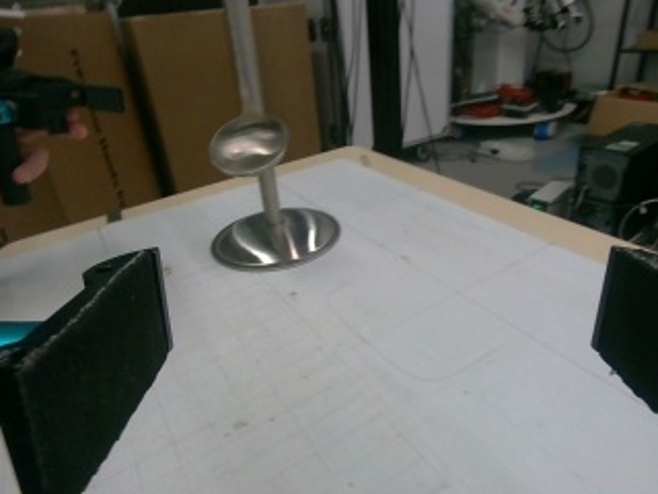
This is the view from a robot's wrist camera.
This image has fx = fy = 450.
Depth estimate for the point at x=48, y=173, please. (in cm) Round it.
126 centimetres.
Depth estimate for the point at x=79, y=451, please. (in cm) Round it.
6 centimetres.
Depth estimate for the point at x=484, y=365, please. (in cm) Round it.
31 centimetres.
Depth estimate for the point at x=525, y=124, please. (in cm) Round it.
302 centimetres.
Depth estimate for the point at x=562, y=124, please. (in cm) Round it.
305 centimetres.
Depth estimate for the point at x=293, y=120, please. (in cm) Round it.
206 centimetres.
